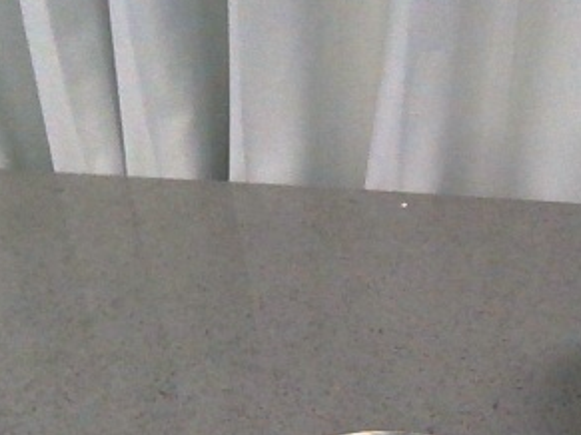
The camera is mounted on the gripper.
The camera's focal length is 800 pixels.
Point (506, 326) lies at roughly 540 mm from the camera.
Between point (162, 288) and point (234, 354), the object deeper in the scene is point (162, 288).
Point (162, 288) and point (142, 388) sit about 123 mm from each other.
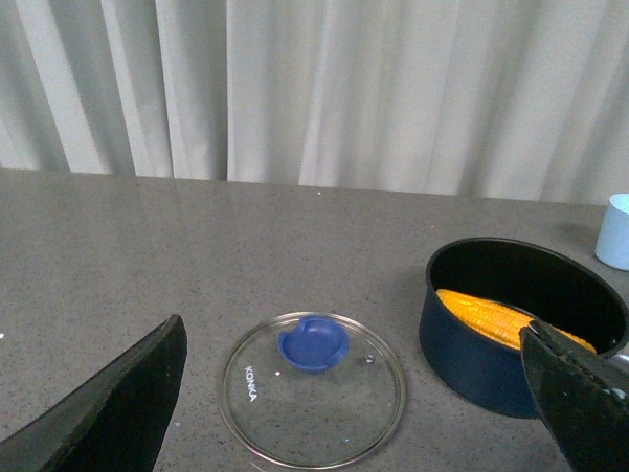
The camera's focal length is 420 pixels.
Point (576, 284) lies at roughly 403 mm from the camera.
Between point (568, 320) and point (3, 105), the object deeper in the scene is point (3, 105).
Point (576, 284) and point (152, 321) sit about 432 mm from each other.
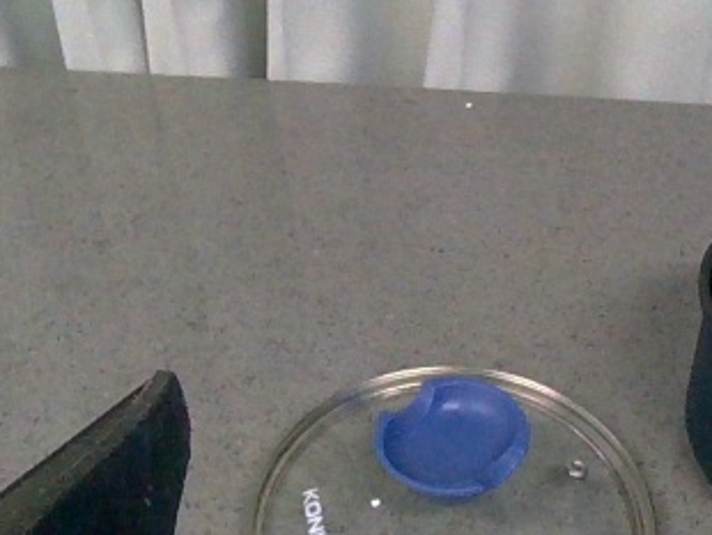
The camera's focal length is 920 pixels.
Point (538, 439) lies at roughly 415 mm from the camera.
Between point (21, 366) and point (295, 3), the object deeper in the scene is point (295, 3).
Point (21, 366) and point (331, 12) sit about 363 mm from each other.
